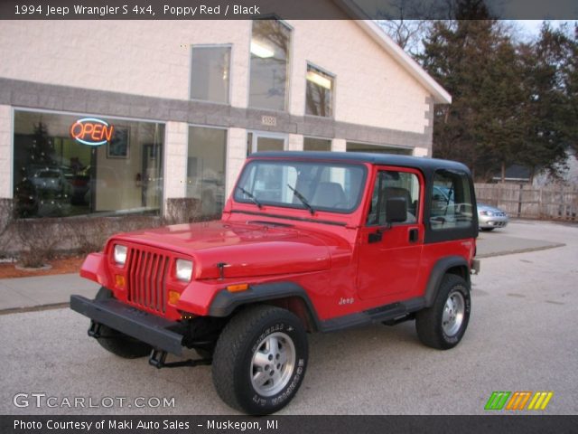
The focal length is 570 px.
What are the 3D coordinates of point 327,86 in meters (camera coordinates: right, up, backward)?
(1.02, 3.46, -15.10)

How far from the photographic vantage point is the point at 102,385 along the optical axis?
458 centimetres

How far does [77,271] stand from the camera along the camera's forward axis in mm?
8914

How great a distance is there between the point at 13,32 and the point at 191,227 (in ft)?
23.0

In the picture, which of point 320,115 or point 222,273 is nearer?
point 222,273

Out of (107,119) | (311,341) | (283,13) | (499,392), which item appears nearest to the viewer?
(499,392)

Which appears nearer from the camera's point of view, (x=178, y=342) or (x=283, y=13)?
(x=178, y=342)

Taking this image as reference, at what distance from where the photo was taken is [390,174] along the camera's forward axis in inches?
207

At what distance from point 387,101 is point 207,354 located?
520 inches

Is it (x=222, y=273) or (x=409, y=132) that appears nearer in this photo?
(x=222, y=273)

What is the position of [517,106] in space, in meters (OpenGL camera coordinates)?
(13.54, 6.57, -33.84)

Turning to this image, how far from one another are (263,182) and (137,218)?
6109 mm

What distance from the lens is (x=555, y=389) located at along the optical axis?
495 centimetres

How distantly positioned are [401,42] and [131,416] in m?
42.0

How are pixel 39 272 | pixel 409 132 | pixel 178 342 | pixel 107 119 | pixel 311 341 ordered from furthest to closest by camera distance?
pixel 409 132 > pixel 107 119 > pixel 39 272 > pixel 311 341 > pixel 178 342

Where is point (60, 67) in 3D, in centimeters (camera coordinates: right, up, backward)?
(-421, 276, -1053)

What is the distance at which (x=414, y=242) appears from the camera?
17.9 ft

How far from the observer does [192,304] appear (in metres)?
3.77

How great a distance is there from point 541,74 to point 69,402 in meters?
34.2

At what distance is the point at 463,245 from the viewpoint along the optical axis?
6238 mm

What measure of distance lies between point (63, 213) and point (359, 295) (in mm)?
7774

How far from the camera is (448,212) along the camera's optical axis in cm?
602

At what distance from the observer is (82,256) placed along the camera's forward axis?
395 inches
